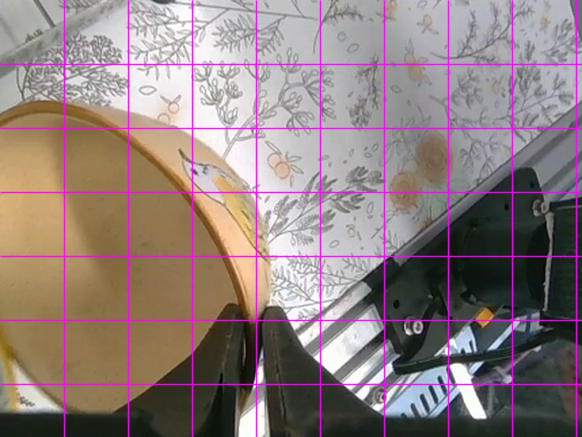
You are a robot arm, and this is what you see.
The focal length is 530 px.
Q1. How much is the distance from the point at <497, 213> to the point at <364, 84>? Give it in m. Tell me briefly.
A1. I get 0.157 m.

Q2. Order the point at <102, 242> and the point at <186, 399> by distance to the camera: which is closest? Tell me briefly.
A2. The point at <186, 399> is the nearer one.

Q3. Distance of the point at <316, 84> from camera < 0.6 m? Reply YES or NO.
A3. YES

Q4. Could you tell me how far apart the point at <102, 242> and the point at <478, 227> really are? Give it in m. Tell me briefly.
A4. That's roughly 0.303 m.

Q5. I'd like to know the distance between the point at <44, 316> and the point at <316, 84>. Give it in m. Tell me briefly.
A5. Just about 0.232 m.

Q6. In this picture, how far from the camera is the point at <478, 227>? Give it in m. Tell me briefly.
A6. 0.398 m.

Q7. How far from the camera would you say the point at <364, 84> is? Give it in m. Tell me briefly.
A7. Estimated at 0.367 m.

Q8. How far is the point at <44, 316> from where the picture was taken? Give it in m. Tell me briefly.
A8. Around 0.172 m.

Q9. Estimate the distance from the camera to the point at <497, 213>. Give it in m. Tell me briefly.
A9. Its depth is about 0.430 m.

